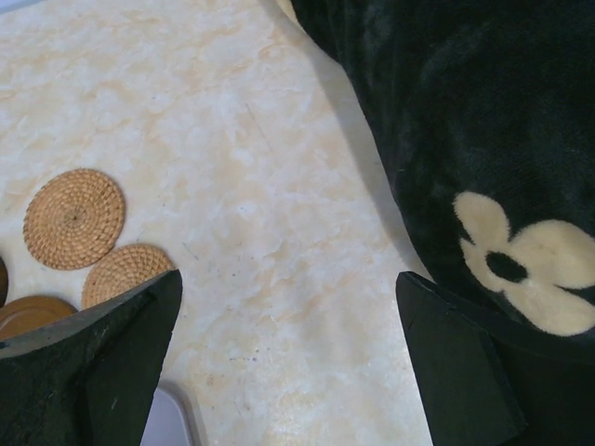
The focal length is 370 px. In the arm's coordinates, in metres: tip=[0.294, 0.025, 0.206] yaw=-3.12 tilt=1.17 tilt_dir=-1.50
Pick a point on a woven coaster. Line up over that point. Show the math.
Woven coaster: at (72, 225)
Spot straight below the gripper: (313, 309)
Error right in the picture ≈ -0.243 m
Error up in the picture ≈ 0.083 m
Picture right, in the arm's axes = (cos(yaw), sin(yaw)) = (cos(-3.12), sin(-3.12)) = (-1.000, -0.022)
Picture up, in the arm's axes = (-sin(yaw), cos(yaw)) = (0.022, -1.000)
Move = error right × picture right + error up × picture up = -0.243 × (-1.000, -0.022) + 0.083 × (0.022, -1.000) = (0.245, -0.078) m
New position = tip + move = (0.294, 0.025) + (0.245, -0.078) = (0.539, -0.053) m
Length of the move = √(0.245² + (-0.078)²) = 0.257 m
Lined up before moving (within 0.02 m)? 0.257 ≥ 0.02, so no
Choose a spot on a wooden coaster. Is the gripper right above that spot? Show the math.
Wooden coaster: at (30, 313)
Spot straight below the gripper: (313, 309)
Error right in the picture ≈ -0.269 m
Error up in the picture ≈ -0.004 m
Picture right, in the arm's axes = (cos(yaw), sin(yaw)) = (cos(-3.12), sin(-3.12)) = (-1.000, -0.022)
Picture up, in the arm's axes = (-sin(yaw), cos(yaw)) = (0.022, -1.000)
Move = error right × picture right + error up × picture up = -0.269 × (-1.000, -0.022) + (-0.004) × (0.022, -1.000) = (0.269, 0.010) m
New position = tip + move = (0.294, 0.025) + (0.269, 0.010) = (0.563, 0.035) m
Length of the move = √(0.269² + 0.010²) = 0.269 m
Lined up (within 0.02 m)? 0.269 ≥ 0.02, so no
